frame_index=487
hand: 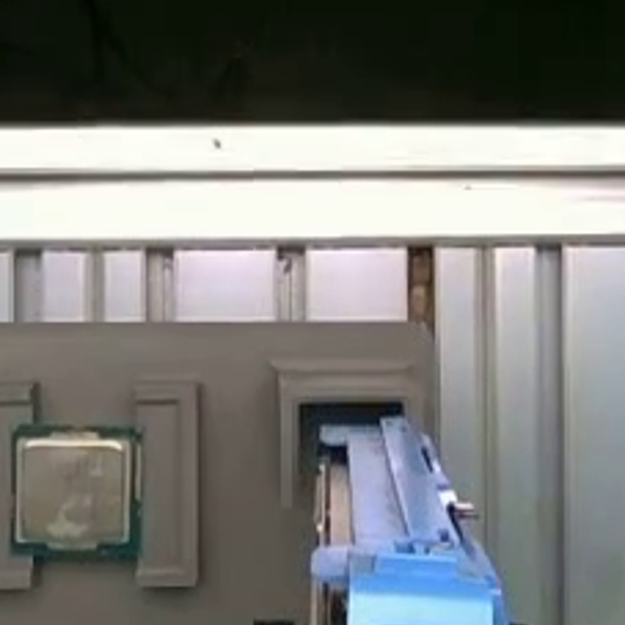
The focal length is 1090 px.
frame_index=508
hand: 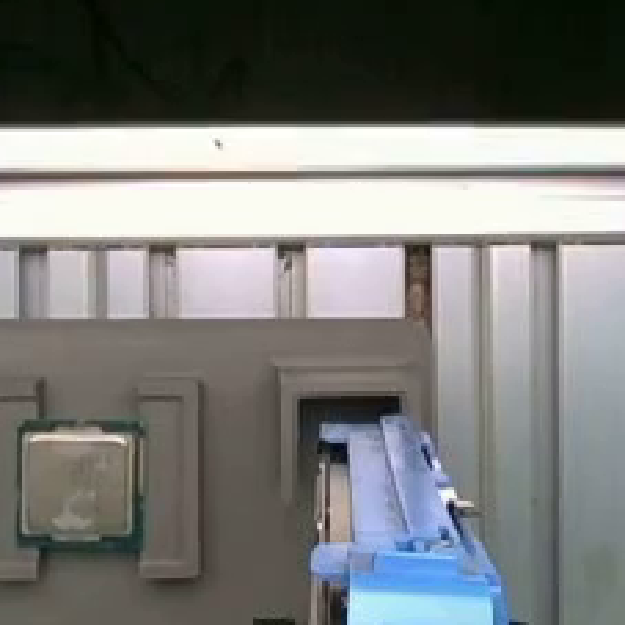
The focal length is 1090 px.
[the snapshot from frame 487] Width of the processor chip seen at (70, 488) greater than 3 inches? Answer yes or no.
no

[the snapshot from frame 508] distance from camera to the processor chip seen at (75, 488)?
12.5 inches

